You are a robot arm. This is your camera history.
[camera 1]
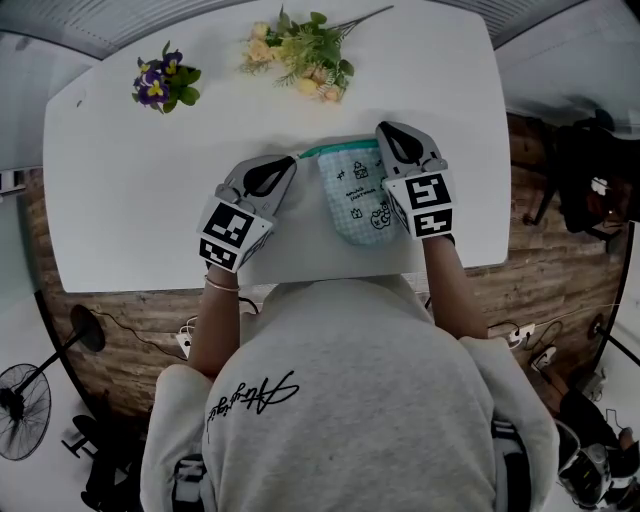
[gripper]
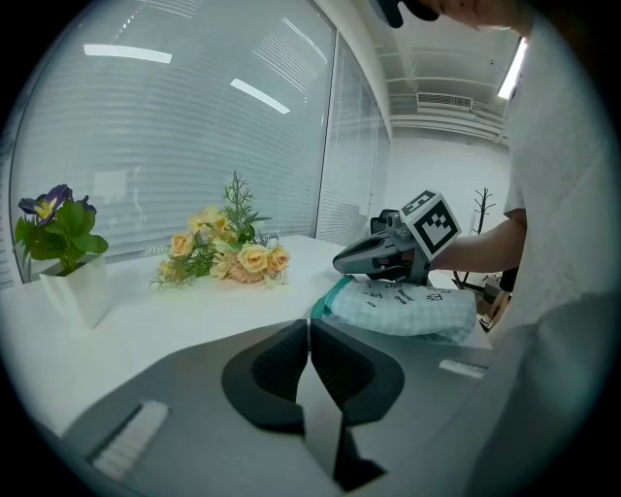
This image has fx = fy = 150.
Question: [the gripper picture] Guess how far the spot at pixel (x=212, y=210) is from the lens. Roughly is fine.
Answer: 0.17 m

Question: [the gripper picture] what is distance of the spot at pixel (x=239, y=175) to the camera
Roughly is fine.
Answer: 0.40 m

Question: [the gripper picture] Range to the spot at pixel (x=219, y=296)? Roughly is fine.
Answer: 0.18 m

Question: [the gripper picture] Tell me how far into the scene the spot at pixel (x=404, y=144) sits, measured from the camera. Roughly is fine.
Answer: 2.05 m

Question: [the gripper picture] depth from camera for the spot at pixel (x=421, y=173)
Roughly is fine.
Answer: 1.99 m

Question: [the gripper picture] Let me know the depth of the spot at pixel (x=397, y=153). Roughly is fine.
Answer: 2.14 m

